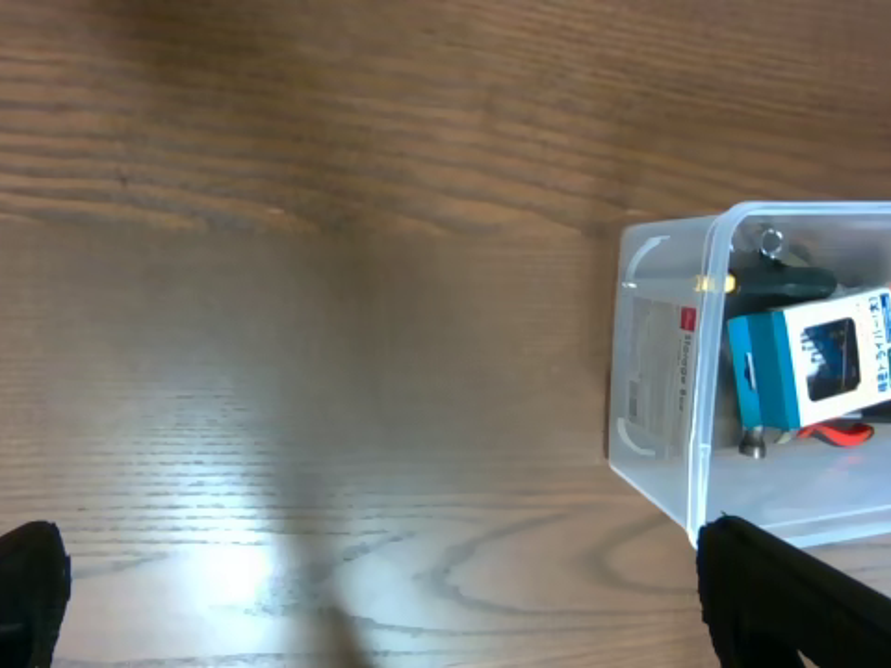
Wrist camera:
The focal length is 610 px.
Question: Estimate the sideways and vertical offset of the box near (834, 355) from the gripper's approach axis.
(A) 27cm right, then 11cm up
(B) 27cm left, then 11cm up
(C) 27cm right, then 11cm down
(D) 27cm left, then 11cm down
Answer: (C) 27cm right, then 11cm down

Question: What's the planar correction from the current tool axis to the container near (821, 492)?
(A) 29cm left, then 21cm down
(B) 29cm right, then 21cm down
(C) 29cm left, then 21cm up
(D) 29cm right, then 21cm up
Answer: (B) 29cm right, then 21cm down

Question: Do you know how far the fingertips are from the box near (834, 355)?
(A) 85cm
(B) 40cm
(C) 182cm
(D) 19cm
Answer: (B) 40cm

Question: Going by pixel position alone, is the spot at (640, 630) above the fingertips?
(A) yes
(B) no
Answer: (B) no

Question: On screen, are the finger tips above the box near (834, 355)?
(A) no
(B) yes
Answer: (A) no

